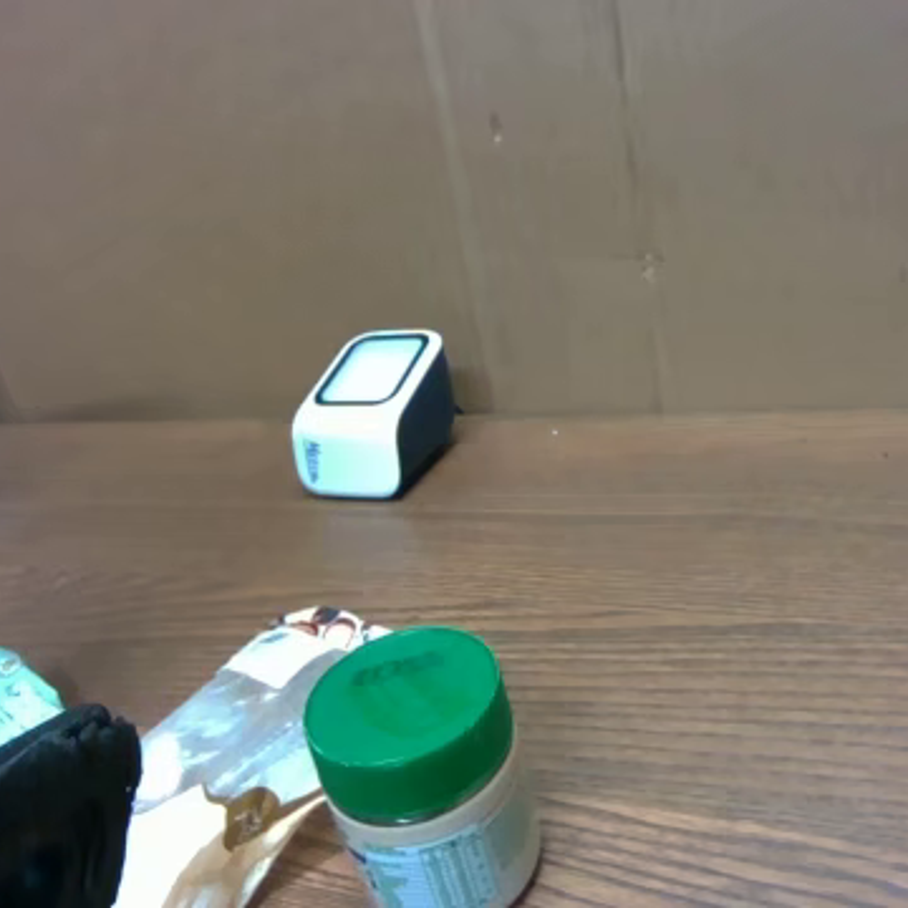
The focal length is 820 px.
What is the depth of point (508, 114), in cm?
59.1
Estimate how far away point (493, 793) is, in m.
0.257
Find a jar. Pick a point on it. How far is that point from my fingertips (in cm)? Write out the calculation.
Where the fingertips would meet: at (556, 750), depth ≈ 9.5 cm
Jar: at (409, 720), depth ≈ 25.5 cm
Forward = object depth − fingertip depth = 25.5 − 9.5 = 16.0 cm
Right of the fingertips ≈ -4.6 cm
Down from the fingertips ≈ 4.9 cm
Total distance = √(forward² + right² + down²) = √(16.0² + (-4.6)² + 4.9²) = 17.4 cm
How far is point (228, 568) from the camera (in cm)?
53.2
